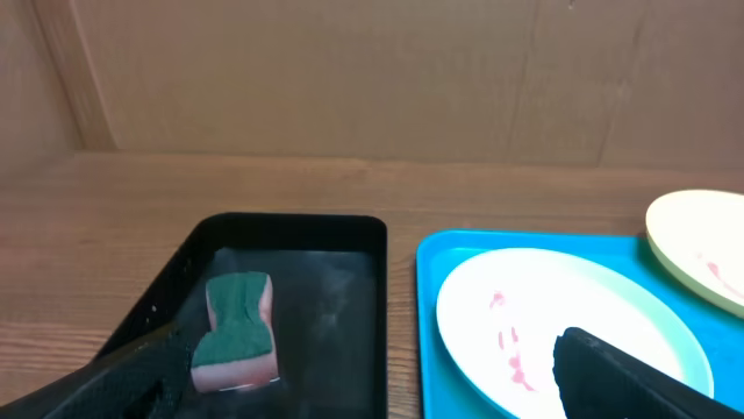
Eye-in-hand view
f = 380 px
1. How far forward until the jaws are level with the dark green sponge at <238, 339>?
0.126 metres
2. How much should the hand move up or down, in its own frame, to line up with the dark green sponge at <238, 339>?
0.125 metres down
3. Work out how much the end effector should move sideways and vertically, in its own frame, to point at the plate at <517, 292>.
0.132 metres right, 0.146 metres down
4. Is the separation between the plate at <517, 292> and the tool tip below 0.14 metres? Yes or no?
no
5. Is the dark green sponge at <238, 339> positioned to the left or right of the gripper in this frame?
left
